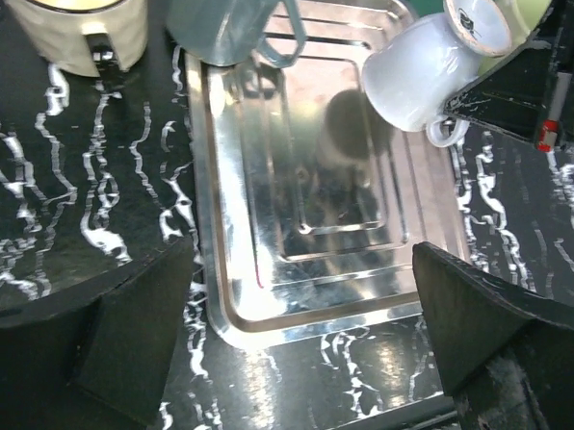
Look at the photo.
Question: Turn the picture a full 360 degrees. Is the handle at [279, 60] now to the right or left of the cream ceramic mug at [82, 16]?
Answer: right

Question: Which way should a wrist camera swing, left or right, to re-center its view from the pale grey ceramic mug at [221, 9] to the cream ceramic mug at [82, 16]?
Answer: left

Question: If pixel size alone were used to judge real size, would that method underestimate or overestimate the handle relative to the cream ceramic mug at [82, 16]?
Answer: underestimate

